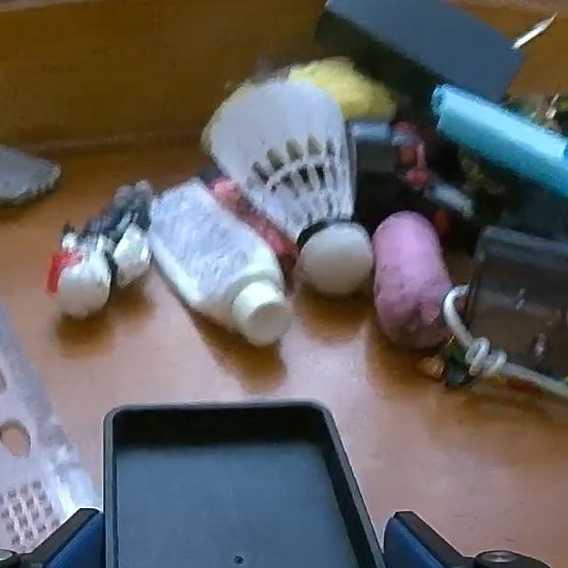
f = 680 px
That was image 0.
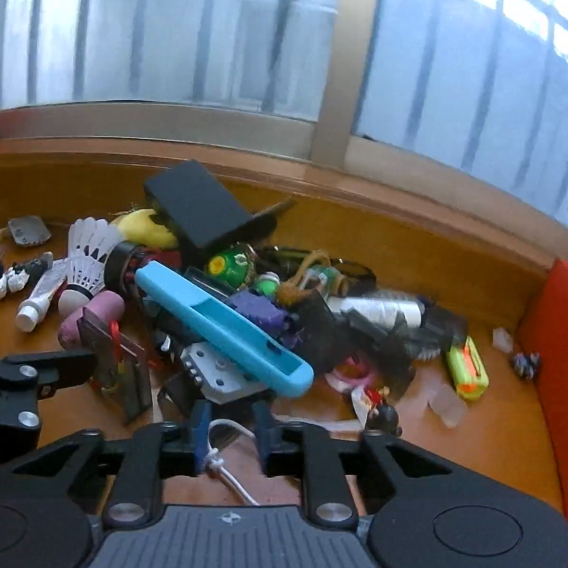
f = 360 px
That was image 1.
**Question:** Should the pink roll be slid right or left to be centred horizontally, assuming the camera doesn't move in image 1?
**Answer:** right

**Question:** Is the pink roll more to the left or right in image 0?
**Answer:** right

